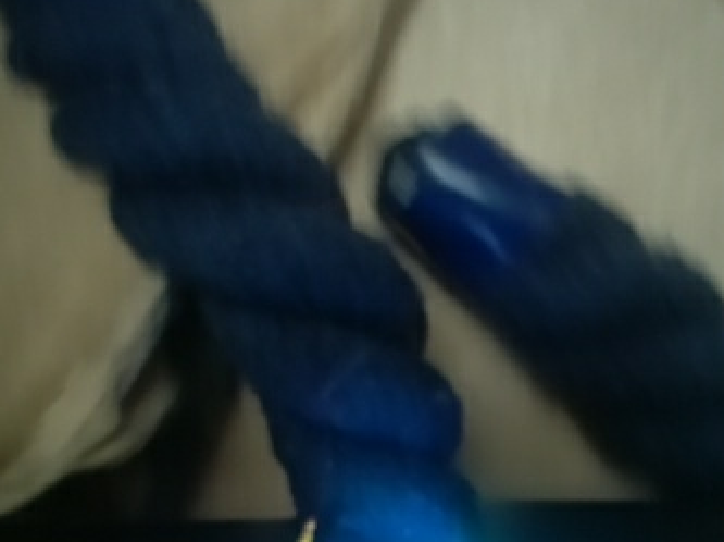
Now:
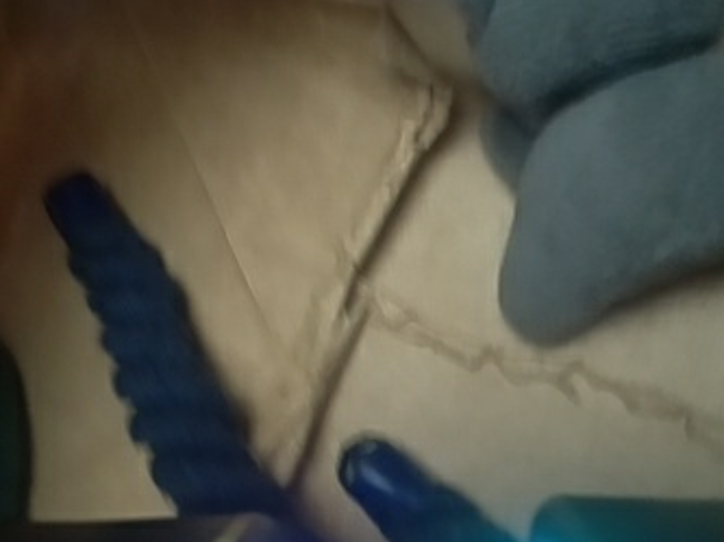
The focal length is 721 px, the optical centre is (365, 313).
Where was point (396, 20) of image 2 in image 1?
out of view
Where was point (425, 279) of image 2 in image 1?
out of view
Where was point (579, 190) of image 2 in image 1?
out of view
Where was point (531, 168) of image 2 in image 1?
out of view
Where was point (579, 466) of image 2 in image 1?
out of view
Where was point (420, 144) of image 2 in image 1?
out of view
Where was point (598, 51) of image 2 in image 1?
out of view
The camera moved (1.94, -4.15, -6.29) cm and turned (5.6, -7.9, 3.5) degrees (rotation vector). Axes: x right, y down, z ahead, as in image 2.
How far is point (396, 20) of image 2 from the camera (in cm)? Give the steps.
Match in image 1: out of view, so can't triangulate
Estimated depth ≈ 12.9 cm
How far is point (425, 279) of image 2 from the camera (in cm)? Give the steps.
Match in image 1: out of view, so can't triangulate
Estimated depth ≈ 13.9 cm
